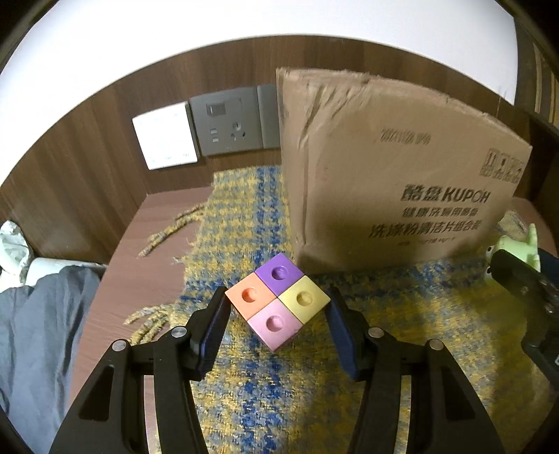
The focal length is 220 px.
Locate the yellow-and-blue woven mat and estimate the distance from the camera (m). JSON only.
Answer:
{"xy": [245, 224], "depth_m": 0.237}

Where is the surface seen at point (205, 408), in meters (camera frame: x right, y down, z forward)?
(-0.051, 0.123, 0.112)

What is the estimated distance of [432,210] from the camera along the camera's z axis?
128mm

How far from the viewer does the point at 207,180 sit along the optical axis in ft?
1.019

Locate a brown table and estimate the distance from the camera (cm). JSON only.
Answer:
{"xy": [140, 244], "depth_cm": 24.4}

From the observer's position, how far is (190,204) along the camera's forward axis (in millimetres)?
290

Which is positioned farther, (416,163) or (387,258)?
(387,258)

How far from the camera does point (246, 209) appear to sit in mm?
254

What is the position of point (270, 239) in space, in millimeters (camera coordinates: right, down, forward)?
(-7, 3, 217)

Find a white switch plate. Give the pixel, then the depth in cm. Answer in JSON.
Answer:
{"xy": [166, 140], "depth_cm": 24.6}

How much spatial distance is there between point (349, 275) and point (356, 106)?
0.462 feet

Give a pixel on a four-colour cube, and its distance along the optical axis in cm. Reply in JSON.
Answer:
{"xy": [278, 299], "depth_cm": 10.6}

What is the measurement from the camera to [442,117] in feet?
0.255

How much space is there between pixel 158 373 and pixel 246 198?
23.7 cm

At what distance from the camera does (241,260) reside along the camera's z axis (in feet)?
0.657

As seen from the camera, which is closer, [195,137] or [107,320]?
[107,320]

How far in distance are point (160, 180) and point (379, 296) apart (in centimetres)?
34.4

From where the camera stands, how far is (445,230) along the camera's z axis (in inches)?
5.73

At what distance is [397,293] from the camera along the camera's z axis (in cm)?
16.3

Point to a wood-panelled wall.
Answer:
[87,140]

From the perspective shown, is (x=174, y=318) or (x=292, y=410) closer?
(x=292, y=410)

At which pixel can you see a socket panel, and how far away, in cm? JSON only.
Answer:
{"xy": [227, 122], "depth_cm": 24.1}

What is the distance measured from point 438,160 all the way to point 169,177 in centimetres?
34.1
